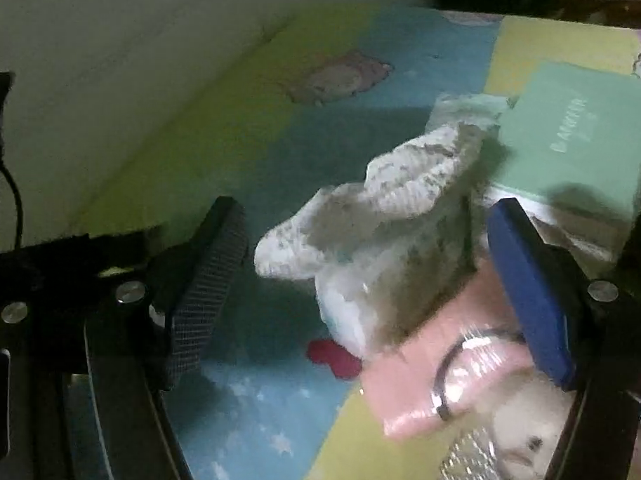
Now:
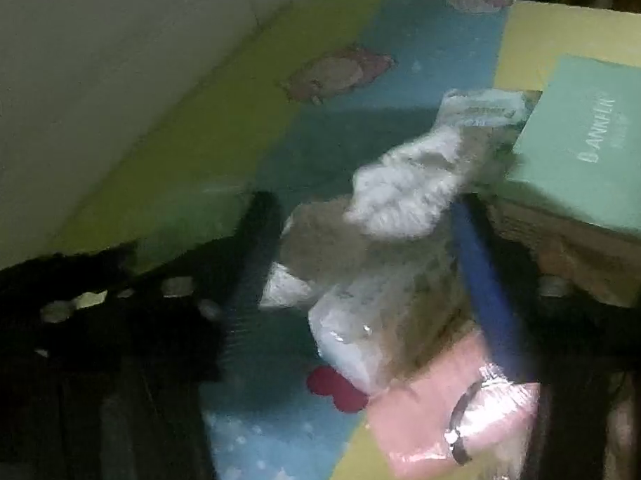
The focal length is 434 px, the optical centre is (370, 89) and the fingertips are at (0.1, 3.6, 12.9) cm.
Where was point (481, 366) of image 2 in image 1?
[461, 328]
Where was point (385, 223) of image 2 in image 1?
[394, 199]
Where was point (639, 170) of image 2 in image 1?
[604, 160]
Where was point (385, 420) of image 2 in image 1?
[376, 383]
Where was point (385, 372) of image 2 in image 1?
[379, 337]
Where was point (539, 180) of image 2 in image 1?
[515, 166]
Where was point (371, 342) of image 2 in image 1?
[368, 302]
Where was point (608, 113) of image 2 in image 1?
[579, 111]
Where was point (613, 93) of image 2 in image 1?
[585, 94]
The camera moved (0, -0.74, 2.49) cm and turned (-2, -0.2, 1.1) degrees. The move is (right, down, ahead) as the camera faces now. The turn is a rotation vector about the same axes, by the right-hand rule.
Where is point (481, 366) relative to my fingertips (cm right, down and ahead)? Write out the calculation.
Match in image 1: (461, 328)
Lens distortion: too large to triangulate
Depth ≈ 11.3 cm
Right of the camera ≈ 3.5 cm
Down from the camera ≈ 8.7 cm
Offset = (right, down, depth) − fingertips = (3.5, 8.7, 11.3) − (0.1, 3.6, 12.9) = (3.4, 5.1, -1.6) cm
Between the fingers? no
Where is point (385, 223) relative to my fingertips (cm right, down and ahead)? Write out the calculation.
Match in image 1: (394, 199)
Lens distortion: small
Corrected for the turn = (394, 199) rotated by (2, 0.2, -1.1) degrees = (397, 183)
Disparity in y = 183 − 223 = -40 px
Pixels from centre = 183 − 89 = 94 px
Depth = (focal length × move down − pixels from centre × move ahead) / disparity = (434 × (-0.74) − 94 × 2.49) / (-40) = (-321.16 − 234.06) / (-40) = -555.22 / (-40) = 13.9 cm
Right of the camera = (x − centre x) × depth / focal length = (385 − 370) × 13.9 / 434 = 0.5 cm
Down from the camera = (y − centre y) × depth / focal length = (223 − 89) × 13.9 / 434 = 4.3 cm
Offset = (right, down, depth) − fingertips = (0.5, 4.3, 13.9) − (0.1, 3.6, 12.9) = (0.4, 0.7, 1.0) cm
Between the fingers? maybe
